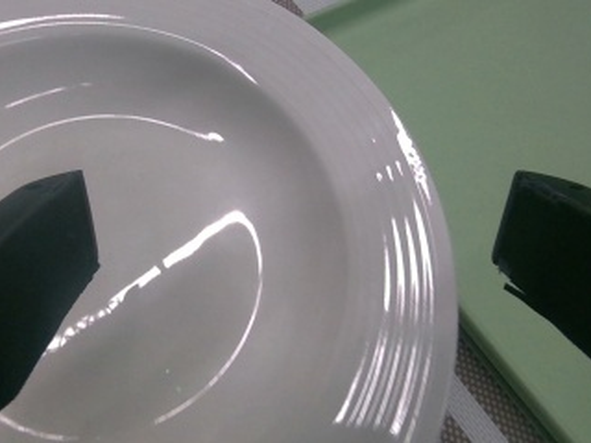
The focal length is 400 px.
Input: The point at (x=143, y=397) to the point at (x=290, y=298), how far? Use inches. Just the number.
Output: 2.1
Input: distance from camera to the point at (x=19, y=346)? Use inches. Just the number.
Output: 2.4
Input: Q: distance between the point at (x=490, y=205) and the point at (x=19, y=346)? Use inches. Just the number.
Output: 6.8
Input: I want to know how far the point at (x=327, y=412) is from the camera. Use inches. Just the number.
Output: 4.2
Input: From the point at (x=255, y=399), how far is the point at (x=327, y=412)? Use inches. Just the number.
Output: 0.9
